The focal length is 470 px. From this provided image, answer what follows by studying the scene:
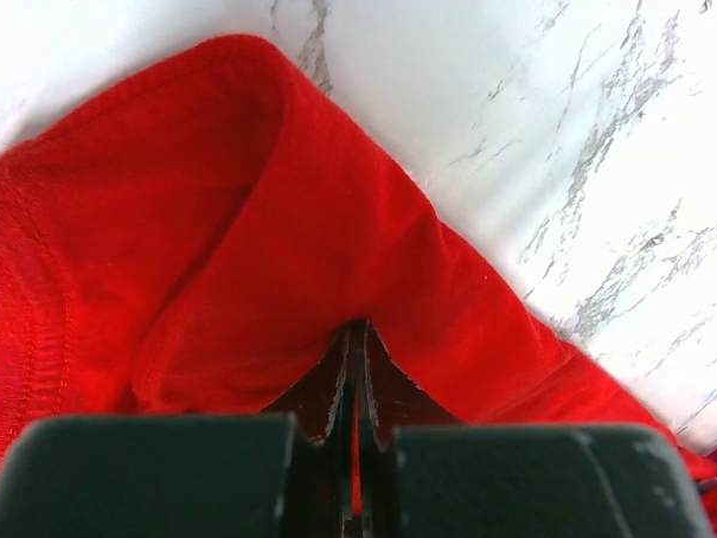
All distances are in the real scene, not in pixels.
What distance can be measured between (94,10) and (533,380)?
0.198m

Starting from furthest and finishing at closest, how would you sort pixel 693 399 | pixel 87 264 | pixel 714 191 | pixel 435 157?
pixel 693 399, pixel 714 191, pixel 435 157, pixel 87 264

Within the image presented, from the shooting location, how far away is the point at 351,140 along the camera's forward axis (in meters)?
0.102

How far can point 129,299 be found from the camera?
0.360 ft

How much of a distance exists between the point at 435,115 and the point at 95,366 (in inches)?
4.13

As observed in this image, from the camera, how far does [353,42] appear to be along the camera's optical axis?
0.096 metres

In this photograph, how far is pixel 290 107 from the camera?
3.58 inches

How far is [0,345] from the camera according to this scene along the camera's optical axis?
0.101 m

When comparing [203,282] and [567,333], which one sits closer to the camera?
[203,282]

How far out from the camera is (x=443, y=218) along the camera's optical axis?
0.449 feet

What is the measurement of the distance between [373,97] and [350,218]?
0.028 meters

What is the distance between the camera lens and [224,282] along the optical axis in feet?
0.367

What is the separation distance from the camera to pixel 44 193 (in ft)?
0.285

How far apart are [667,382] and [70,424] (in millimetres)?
350

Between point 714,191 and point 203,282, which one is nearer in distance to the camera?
point 203,282

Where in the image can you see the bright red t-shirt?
(211, 229)

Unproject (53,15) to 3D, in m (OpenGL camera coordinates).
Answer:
(-0.050, 0.042, -0.077)

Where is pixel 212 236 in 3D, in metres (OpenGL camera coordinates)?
(-0.034, 0.008, -0.109)
